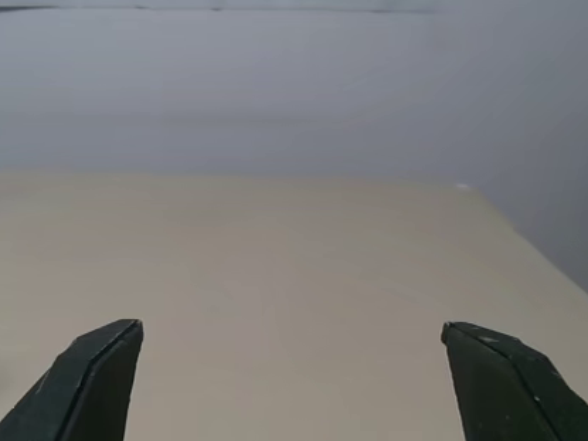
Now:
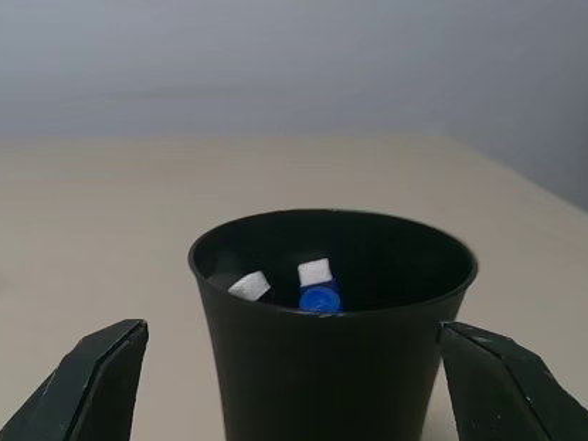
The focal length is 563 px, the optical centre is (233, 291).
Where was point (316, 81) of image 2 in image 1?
[341, 116]
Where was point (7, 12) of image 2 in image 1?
[34, 30]
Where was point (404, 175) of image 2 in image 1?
[424, 246]
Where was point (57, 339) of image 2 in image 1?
out of view
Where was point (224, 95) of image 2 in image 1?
[247, 124]
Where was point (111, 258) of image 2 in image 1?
hidden
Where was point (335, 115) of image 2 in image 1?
[358, 150]
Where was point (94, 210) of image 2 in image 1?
[105, 277]
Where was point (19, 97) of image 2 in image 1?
[41, 114]
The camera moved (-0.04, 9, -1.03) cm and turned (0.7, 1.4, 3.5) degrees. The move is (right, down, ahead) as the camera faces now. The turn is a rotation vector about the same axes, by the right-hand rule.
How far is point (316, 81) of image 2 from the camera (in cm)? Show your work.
Match in image 1: (341, 116)
Lens distortion: small
Without the rotation = (341, 116) rotated by (-0.7, -1.4, -3.5) degrees = (316, 118)
Parallax in y = 118 - 81 = 37 px
Pixels from centre = 118 - 291 = -173 px
Depth = (focal length * move down - pixels from centre * move ahead) / parallax = (563 * 9 - (-173) * (-1.03)) / 37 = (5067 - 178.19) / 37 = 4888.81 / 37 = 132.1 cm
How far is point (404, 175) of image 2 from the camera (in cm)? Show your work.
Match in image 1: (424, 246)
Lens distortion: small
Without the rotation = (424, 246) rotated by (-0.7, -1.4, -3.5) degrees = (406, 242)
Parallax in y = 242 - 175 = 67 px
Pixels from centre = 242 - 291 = -49 px
Depth = (focal length * move down - pixels from centre * move ahead) / parallax = (563 * 9 - (-49) * (-1.03)) / 67 = (5067 - 50.47) / 67 = 5016.53 / 67 = 74.9 cm
